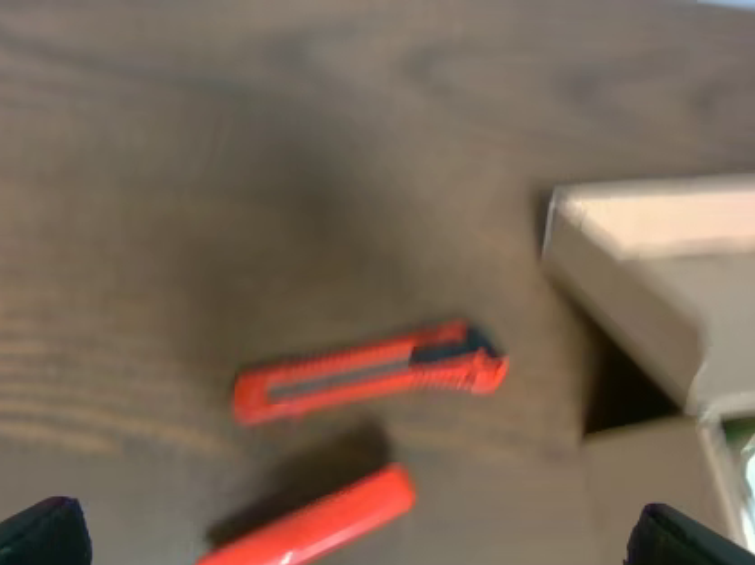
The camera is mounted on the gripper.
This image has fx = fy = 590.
**Question:** Is the closest approach of the TCP's axis to the red cutter at column 445, row 358 within 4.5 centimeters?
(a) Yes
(b) No
**Answer:** (b)

**Question:** fingertips to the red cutter at column 445, row 358, forward component along the approach axis only?
(a) 20.6 centimeters
(b) 32.6 centimeters
**Answer:** (a)

